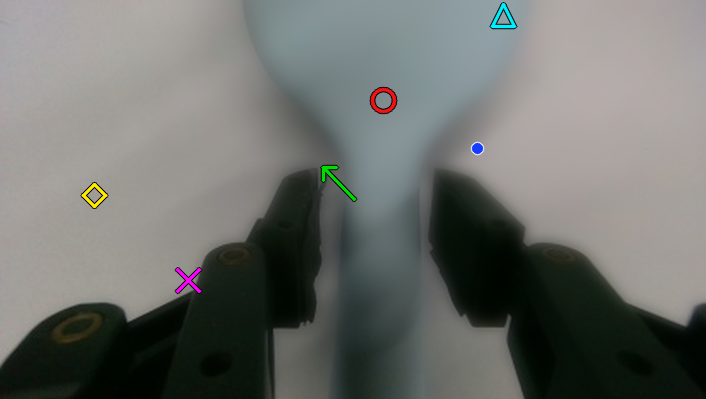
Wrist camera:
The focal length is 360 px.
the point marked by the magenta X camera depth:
12.6 cm.
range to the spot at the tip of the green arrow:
12.3 cm.
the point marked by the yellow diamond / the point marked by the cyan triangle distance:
13.8 cm.
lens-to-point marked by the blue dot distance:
12.2 cm.
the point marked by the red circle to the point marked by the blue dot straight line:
5.3 cm.
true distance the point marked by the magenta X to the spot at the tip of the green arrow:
6.2 cm.
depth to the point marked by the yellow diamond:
12.6 cm.
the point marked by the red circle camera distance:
8.2 cm.
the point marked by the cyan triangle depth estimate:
7.7 cm.
